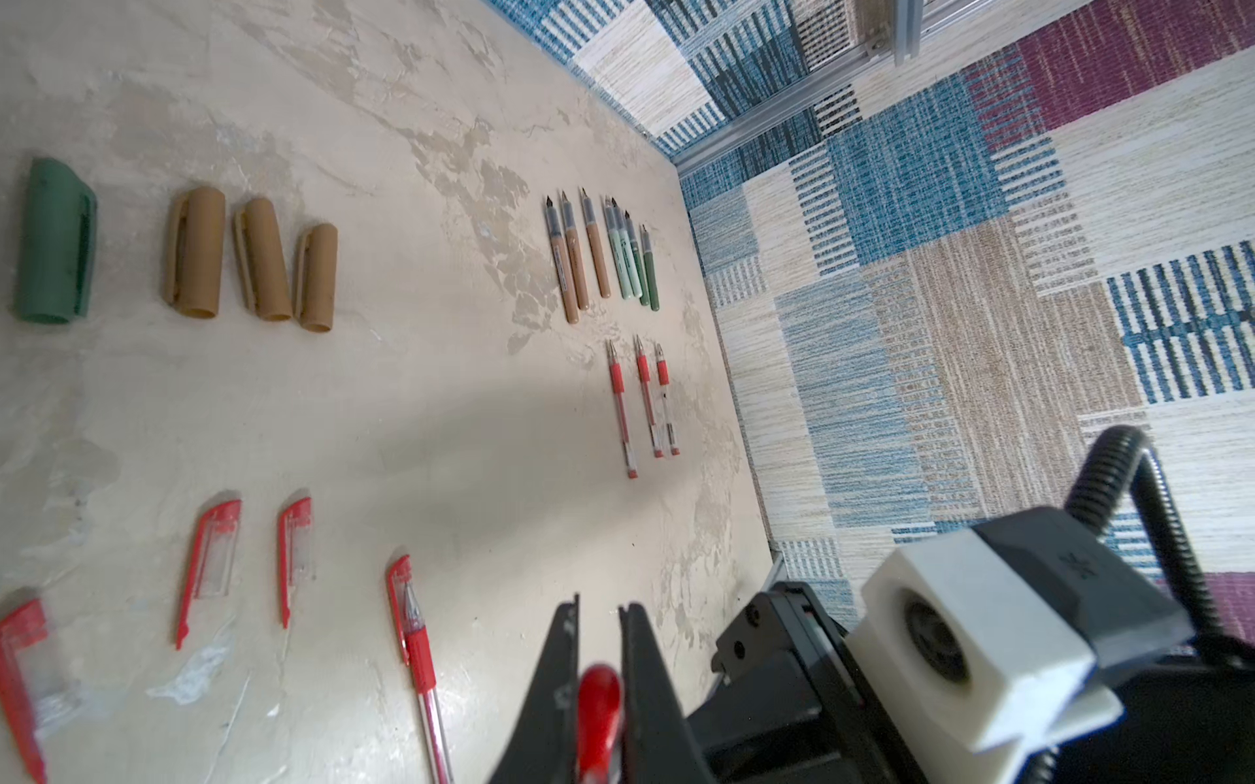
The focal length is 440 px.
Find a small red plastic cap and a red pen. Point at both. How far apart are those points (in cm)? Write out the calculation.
Small red plastic cap: at (599, 714), depth ≈ 7.6 cm
Red pen: at (616, 371), depth ≈ 47.3 cm
Offset across the image ≈ 6.4 cm
Depth offset = 47.3 - 7.6 = 39.7 cm
Total distance = √(offset across the image² + depth offset²) = √(6.4² + 39.7²) = 40.2 cm
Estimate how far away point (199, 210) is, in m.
0.198
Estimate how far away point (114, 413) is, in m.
0.170
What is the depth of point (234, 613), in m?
0.185
